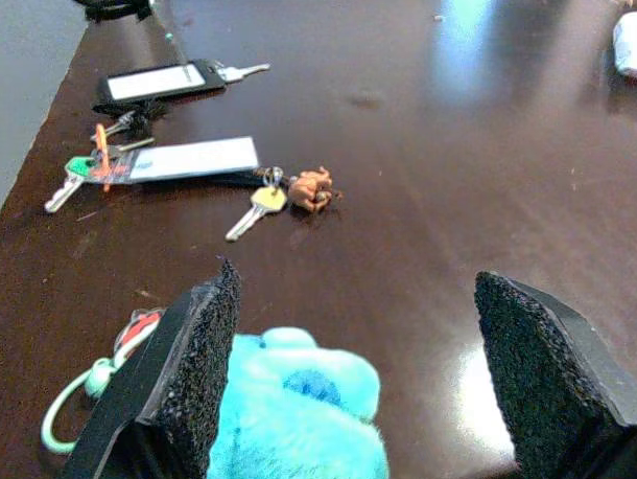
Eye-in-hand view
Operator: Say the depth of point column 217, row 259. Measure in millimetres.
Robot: Its depth is about 245 mm.
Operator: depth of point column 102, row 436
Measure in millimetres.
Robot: 64 mm from the camera.
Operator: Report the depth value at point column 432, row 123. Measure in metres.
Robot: Estimated at 0.345 m.
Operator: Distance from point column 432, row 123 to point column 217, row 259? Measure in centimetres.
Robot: Best guess: 21.0 cm.
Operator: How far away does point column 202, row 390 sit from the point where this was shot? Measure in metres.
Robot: Close to 0.080 m.
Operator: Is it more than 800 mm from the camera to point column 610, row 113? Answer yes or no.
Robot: no
